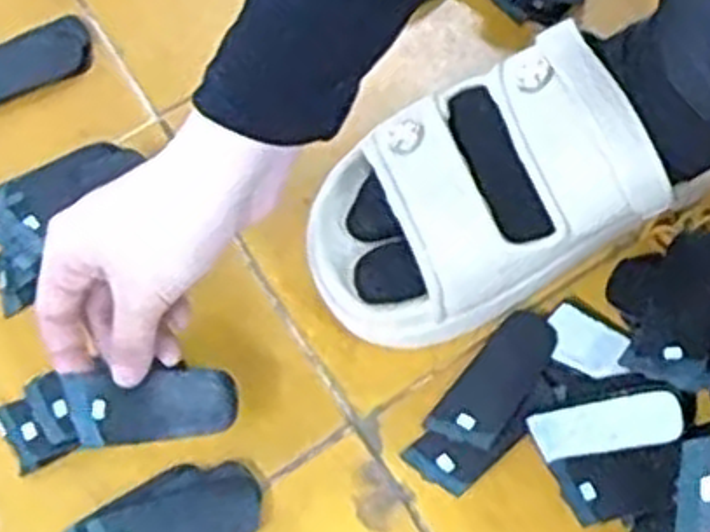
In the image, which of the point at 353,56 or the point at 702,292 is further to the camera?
the point at 702,292

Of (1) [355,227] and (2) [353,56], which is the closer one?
(2) [353,56]

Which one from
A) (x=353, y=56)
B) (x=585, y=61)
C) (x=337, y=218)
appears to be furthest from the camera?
(x=337, y=218)

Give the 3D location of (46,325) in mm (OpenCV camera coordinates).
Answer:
(-132, 25, 481)

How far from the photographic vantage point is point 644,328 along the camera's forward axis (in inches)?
19.56

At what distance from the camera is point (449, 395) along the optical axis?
1.690ft

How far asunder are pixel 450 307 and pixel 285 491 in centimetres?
11.5

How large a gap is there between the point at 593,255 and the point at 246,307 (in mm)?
175

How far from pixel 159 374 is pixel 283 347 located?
0.066 metres

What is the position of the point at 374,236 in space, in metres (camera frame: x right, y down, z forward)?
(0.009, -0.014, 0.511)

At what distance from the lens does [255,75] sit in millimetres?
415

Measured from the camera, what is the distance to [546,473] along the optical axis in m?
0.496

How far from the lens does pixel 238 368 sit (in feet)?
1.740

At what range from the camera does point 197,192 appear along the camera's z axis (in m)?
0.426

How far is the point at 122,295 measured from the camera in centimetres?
45.3

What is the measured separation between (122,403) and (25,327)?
9.0 cm

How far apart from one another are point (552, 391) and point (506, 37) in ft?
0.647

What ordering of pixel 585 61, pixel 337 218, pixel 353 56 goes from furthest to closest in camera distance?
pixel 337 218, pixel 585 61, pixel 353 56

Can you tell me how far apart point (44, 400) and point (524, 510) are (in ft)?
0.762

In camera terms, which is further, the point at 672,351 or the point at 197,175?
the point at 672,351

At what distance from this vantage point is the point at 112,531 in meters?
0.503

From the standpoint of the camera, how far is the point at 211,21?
0.604 metres

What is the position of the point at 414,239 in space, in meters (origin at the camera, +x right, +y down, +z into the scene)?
(0.027, -0.012, 0.479)
